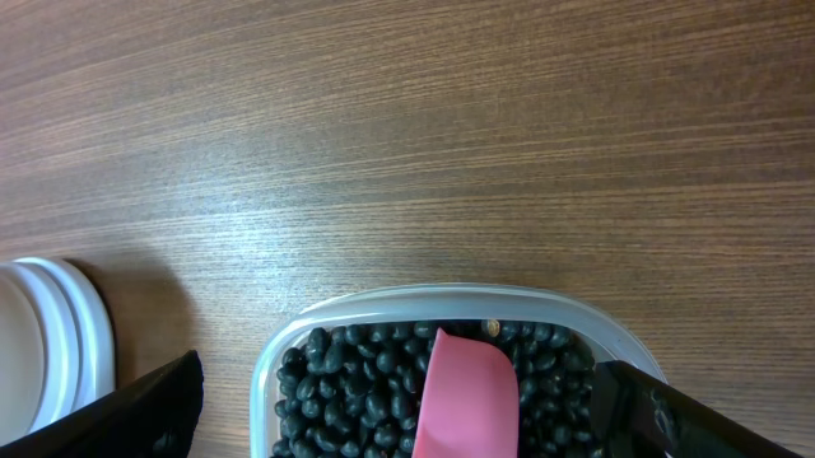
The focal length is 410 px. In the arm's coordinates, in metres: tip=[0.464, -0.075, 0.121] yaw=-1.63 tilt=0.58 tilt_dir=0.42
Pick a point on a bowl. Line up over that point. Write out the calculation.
Bowl: at (460, 300)
Spot straight below the gripper: (455, 331)
Error right in the picture ≈ 0.003 m
Error up in the picture ≈ 0.013 m
Picture right, in the arm's axes = (cos(yaw), sin(yaw)) = (cos(-1.63), sin(-1.63)) = (-0.059, -0.998)
Picture up, in the arm's axes = (-sin(yaw), cos(yaw)) = (0.998, -0.059)
Move = error right * picture right + error up * picture up = 0.003 * (-0.059, -0.998) + 0.013 * (0.998, -0.059) = (0.013, -0.004) m
New position = tip + move = (0.464, -0.075) + (0.013, -0.004) = (0.477, -0.079) m
Distance to move = sqrt(0.013^2 + (-0.004)^2) = 0.014 m
Already lined up (within 0.02 m)? 0.014 < 0.02, so yes
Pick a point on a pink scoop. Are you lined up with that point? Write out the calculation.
Pink scoop: at (467, 414)
Spot straight below the gripper: (455, 331)
Error right in the picture ≈ 0.007 m
Error up in the picture ≈ -0.025 m
Picture right, in the arm's axes = (cos(yaw), sin(yaw)) = (cos(-1.63), sin(-1.63)) = (-0.059, -0.998)
Picture up, in the arm's axes = (-sin(yaw), cos(yaw)) = (0.998, -0.059)
Move = error right * picture right + error up * picture up = 0.007 * (-0.059, -0.998) + (-0.025) * (0.998, -0.059) = (-0.025, -0.006) m
New position = tip + move = (0.464, -0.075) + (-0.025, -0.006) = (0.439, -0.081) m
Distance to move = sqrt((-0.025)^2 + (-0.006)^2) = 0.026 m
Lined up (within 0.02 m)? 0.026 >= 0.02, so no
